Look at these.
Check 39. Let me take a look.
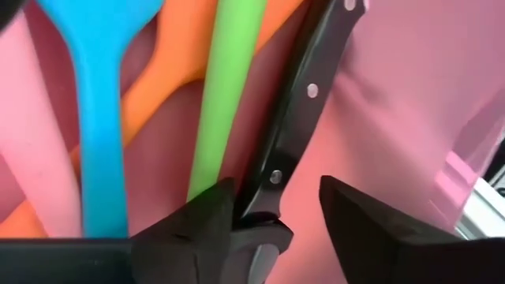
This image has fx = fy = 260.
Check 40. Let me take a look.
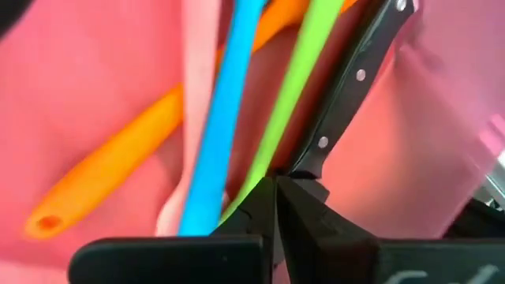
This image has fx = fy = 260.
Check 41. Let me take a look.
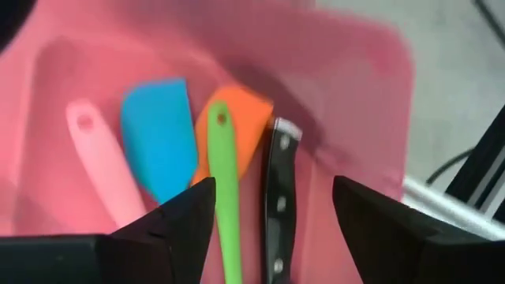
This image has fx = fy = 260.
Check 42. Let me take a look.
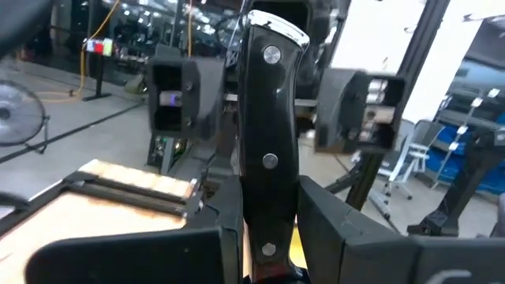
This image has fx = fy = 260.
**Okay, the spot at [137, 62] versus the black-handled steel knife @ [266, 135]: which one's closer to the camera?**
The black-handled steel knife @ [266, 135]

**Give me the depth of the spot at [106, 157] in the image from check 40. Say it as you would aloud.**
Four inches

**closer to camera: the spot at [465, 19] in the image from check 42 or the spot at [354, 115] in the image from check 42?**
The spot at [354, 115] in the image from check 42

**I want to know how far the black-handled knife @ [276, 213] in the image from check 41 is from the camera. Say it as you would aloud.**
Seven inches

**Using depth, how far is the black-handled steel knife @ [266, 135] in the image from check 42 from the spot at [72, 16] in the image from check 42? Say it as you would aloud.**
Two hundred twenty-eight inches

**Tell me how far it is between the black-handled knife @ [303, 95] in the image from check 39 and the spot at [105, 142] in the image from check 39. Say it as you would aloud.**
Three inches

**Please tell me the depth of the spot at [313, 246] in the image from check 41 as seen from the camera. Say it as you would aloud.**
Seven inches

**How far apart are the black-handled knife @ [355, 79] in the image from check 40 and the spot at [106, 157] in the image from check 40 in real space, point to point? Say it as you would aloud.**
Five inches

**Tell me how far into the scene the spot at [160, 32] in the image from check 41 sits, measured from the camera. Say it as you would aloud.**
Six inches

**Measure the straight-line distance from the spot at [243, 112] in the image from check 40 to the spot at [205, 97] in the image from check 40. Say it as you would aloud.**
One inch

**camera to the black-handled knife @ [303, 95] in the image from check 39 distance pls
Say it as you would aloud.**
Four inches

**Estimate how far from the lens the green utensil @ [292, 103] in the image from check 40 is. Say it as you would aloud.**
Five inches

